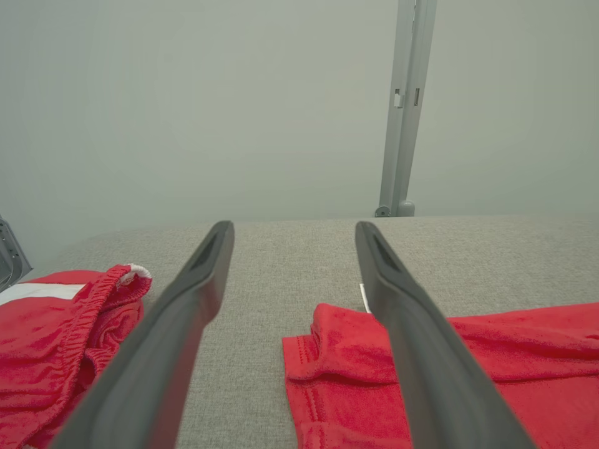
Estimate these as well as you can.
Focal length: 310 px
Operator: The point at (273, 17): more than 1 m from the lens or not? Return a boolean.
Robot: False
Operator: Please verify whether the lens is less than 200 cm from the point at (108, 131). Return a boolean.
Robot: True
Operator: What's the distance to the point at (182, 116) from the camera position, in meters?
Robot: 0.623
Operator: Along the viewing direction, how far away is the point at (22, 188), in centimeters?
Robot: 68.7
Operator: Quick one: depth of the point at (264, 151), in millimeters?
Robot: 666
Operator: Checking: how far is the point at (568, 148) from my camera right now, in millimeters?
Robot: 694
